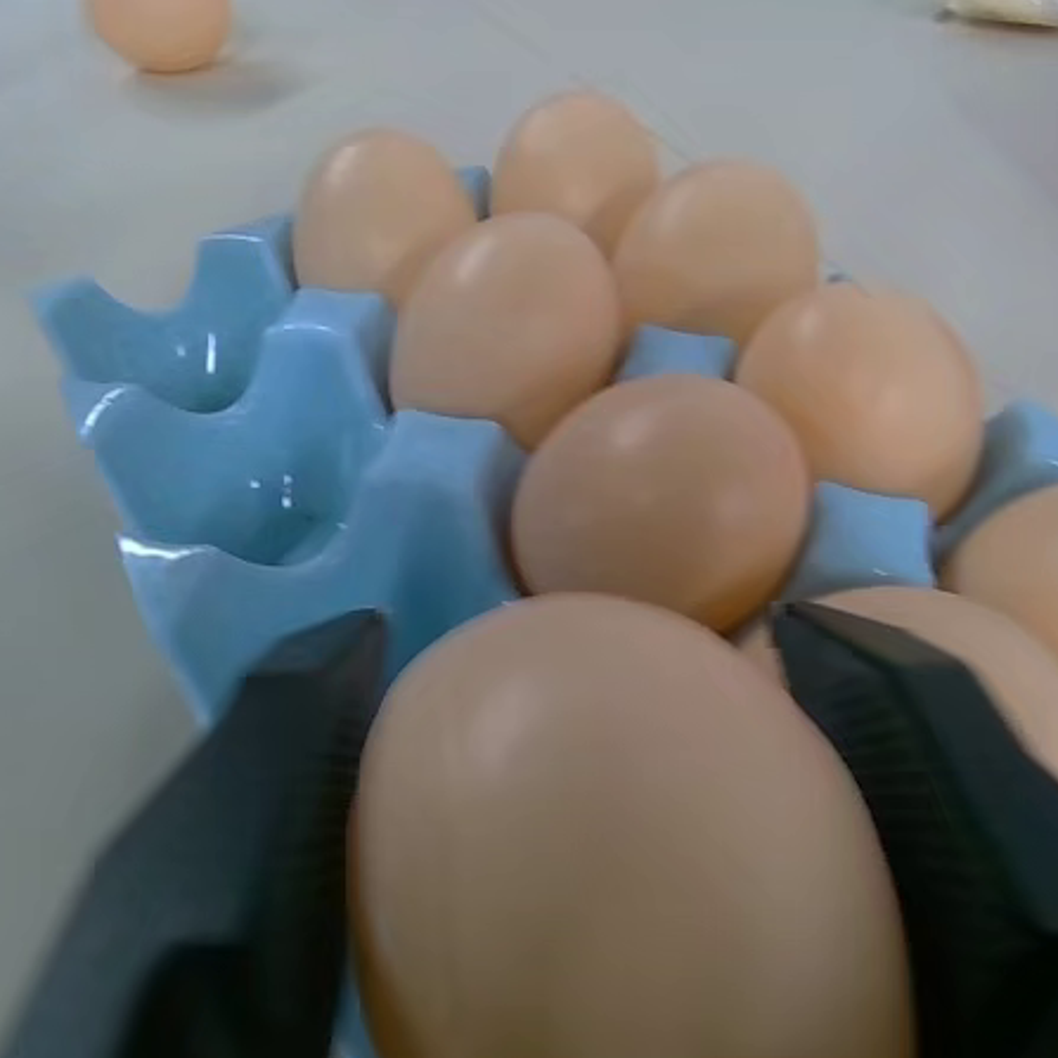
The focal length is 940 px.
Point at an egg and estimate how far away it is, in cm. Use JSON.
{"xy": [621, 872], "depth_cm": 6.4}
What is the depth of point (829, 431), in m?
0.130
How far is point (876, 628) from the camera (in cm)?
9.3
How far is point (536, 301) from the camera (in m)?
0.147
